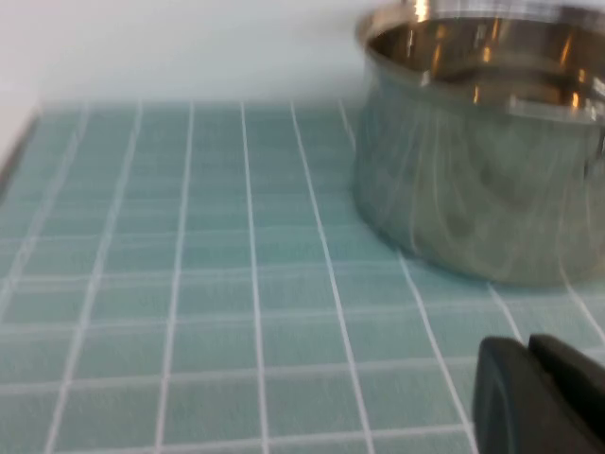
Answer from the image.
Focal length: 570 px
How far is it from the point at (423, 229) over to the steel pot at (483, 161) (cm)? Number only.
6
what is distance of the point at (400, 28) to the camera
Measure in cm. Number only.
43
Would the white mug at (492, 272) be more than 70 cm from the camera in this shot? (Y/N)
not visible
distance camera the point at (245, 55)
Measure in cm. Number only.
54
